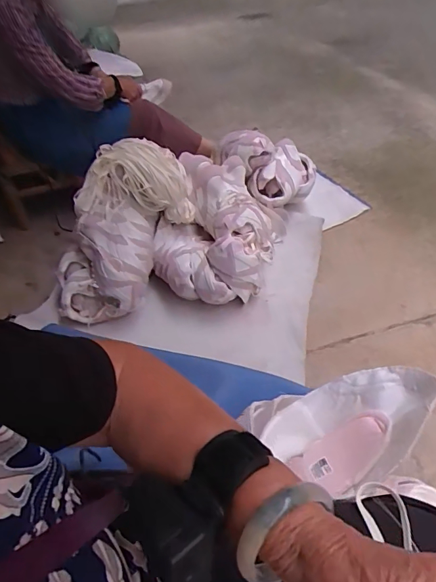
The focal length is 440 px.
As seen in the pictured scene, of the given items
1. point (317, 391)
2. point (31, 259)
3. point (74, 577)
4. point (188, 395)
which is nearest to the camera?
point (74, 577)

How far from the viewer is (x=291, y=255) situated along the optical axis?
1349mm

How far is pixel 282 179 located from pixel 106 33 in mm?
1446

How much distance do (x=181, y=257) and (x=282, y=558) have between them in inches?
37.98

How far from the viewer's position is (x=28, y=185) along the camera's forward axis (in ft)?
4.731

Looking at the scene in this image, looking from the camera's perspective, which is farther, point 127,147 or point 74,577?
point 127,147

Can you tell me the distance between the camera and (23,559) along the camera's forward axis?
0.778ft

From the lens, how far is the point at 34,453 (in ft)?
0.850

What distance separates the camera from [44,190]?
4.749ft

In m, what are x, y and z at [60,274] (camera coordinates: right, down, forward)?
(-0.425, -0.045, 1.184)

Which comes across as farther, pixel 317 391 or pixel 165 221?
pixel 165 221

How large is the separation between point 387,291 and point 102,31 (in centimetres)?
188.1

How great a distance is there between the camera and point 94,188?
1.098m

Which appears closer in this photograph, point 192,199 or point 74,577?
point 74,577

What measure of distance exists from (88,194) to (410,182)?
1.172m

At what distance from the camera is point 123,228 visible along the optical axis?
3.667 feet

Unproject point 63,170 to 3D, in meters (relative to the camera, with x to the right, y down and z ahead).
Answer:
(-0.488, -0.381, 1.391)

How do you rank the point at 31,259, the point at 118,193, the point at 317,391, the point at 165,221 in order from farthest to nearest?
the point at 31,259 → the point at 165,221 → the point at 118,193 → the point at 317,391

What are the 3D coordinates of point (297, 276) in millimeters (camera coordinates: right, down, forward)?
(234, -43, 1293)

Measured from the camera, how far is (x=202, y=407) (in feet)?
1.001

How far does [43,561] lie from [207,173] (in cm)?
109.3

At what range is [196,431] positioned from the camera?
0.290 metres

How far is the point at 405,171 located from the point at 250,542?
1697 millimetres
